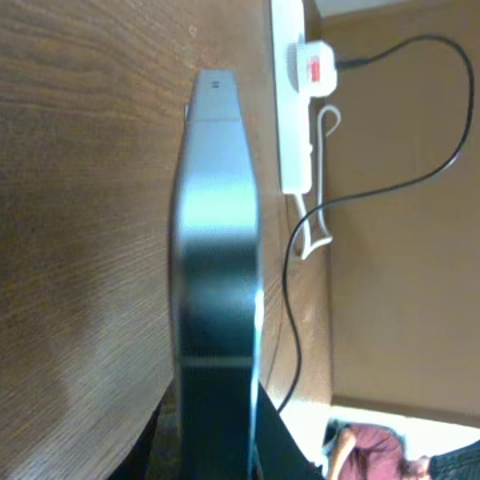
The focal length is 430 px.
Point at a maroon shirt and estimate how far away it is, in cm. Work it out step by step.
Pixel: (374, 462)
Edge pixels: (351, 452), (403, 452)
Span in pixels = 403 - 351 = 52 px
Real span ≈ 21.9 cm
Distance from the camera = focal length * real span / span in pixels = 430 * 21.9 / 52 = 181.1 cm
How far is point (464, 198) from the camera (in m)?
0.805
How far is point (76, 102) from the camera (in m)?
0.161
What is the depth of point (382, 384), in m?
0.916
